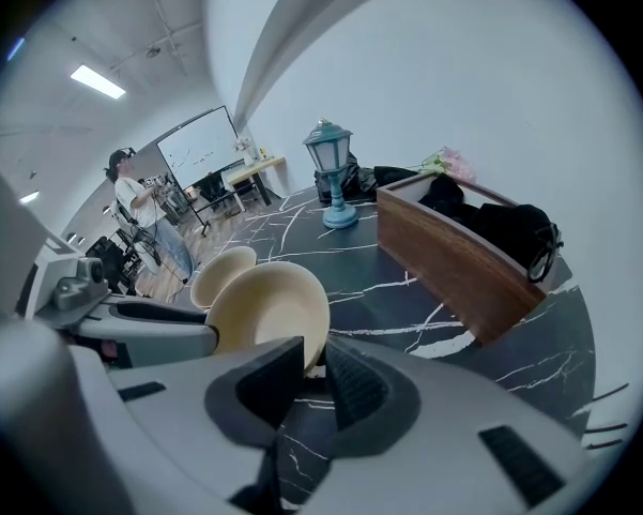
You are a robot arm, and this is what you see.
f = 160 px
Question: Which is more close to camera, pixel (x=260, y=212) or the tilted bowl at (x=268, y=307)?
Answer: tilted bowl at (x=268, y=307)

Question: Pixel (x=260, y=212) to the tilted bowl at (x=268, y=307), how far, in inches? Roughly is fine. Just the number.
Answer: 16

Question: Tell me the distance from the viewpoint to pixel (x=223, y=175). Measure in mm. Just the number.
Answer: 2234

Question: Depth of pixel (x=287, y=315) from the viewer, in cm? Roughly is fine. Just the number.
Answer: 15

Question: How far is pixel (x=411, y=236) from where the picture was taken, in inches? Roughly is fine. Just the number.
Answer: 7

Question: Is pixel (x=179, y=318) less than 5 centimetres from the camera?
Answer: Nope.

